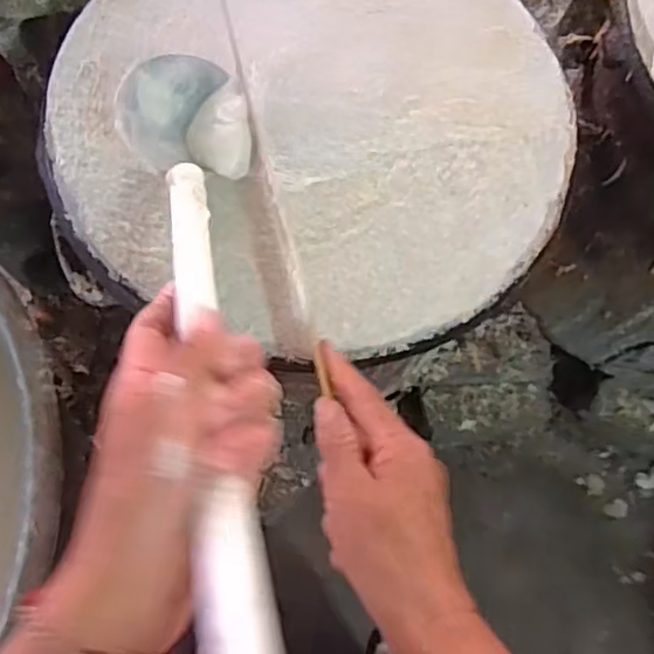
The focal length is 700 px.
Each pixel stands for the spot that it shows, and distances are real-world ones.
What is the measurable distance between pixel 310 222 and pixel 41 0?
14.26 inches

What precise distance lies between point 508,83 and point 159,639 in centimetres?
42.1

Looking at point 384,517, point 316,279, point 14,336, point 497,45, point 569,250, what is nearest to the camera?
point 384,517

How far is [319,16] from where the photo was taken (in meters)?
0.506

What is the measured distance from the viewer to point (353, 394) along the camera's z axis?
1.302 feet

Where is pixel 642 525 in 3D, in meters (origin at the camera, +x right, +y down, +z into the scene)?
(0.512, 0.311, 1.260)

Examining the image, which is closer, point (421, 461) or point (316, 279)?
point (421, 461)

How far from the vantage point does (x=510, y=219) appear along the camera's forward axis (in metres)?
0.481

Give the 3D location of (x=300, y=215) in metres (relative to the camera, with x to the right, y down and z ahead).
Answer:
(-0.018, -0.076, 0.465)

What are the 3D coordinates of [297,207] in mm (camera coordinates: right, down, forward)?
(-20, -81, 465)

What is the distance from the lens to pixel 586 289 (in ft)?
2.627

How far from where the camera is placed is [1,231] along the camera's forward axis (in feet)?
3.500

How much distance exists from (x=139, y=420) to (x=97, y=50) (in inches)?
13.34

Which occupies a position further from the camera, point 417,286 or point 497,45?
point 497,45

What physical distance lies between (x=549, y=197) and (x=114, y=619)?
14.74 inches

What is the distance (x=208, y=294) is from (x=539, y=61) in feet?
1.096

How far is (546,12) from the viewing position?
4.430 feet

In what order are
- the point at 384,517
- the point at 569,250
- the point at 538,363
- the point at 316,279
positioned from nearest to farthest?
1. the point at 384,517
2. the point at 316,279
3. the point at 569,250
4. the point at 538,363

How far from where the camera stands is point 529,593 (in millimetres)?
1174

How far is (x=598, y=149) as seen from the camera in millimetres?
642

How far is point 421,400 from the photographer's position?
1079mm

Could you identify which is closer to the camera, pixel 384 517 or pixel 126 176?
pixel 384 517

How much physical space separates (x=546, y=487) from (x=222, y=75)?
0.952 metres
